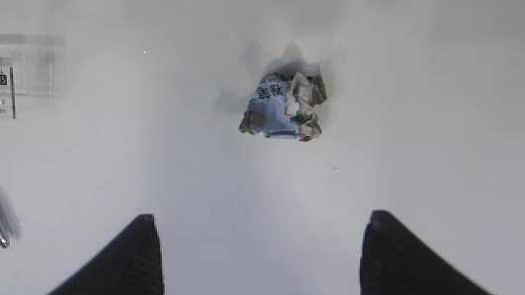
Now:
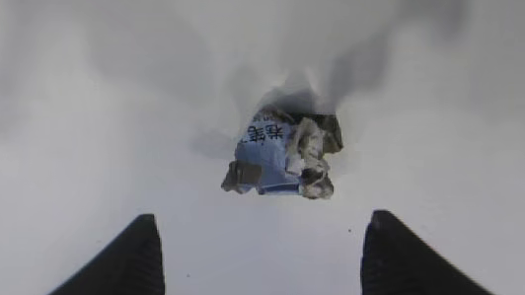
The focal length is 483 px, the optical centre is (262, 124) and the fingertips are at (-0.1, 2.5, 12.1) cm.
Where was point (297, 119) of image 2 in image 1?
[292, 76]
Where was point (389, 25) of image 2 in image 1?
out of view
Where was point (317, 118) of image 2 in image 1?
[307, 77]
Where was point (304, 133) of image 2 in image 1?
[297, 83]
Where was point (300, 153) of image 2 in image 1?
[295, 98]
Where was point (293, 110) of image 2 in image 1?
[289, 75]
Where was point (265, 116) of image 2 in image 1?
[270, 78]
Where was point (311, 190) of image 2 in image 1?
[304, 129]
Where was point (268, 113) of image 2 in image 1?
[272, 76]
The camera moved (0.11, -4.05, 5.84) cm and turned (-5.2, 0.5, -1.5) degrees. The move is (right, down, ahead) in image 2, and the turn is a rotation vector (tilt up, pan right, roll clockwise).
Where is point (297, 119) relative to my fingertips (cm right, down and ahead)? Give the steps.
Match in image 1: (292, 76)
Lens distortion: small
Without the rotation = (292, 76) rotated by (5.2, -0.5, 1.5) degrees = (290, 32)
Disparity in y = 32 - 119 = -87 px
Pixels from centre = 32 - 124 = -92 px
Depth = (focal length * move down - pixels from centre * move ahead) / disparity = (483 * (-4.05) - (-92) * 5.84) / (-87) = (-1956.15 - (-537.28)) / (-87) = -1418.87 / (-87) = 16.3 cm
Right of the camera = (x - centre x) * depth / focal length = (297 - 262) * 16.3 / 483 = 1.2 cm
Down from the camera = (y - centre y) * depth / focal length = (119 - 124) * 16.3 / 483 = -0.2 cm
From the fingertips = (right, down, depth) - fingertips = (1.2, -0.2, 16.3) - (-0.1, 2.5, 12.1) = (1.3, -2.7, 4.2) cm
Is that point where the fingertips would close? no
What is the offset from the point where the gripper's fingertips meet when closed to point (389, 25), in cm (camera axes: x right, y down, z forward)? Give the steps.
Match in image 1: out of view, so can't triangulate
Depth by eye ~ 16.5 cm
Right of the camera = (x - centre x) * depth / focal length = (389 - 262) * 16.5 / 483 = 4.3 cm
Down from the camera = (y - centre y) * depth / focal length = (25 - 124) * 16.5 / 483 = -3.4 cm
From the fingertips = (right, down, depth) - fingertips = (4.3, -3.4, 16.5) - (-0.1, 2.5, 12.1) = (4.4, -5.9, 4.4) cm
Is that point where the fingertips would close? no
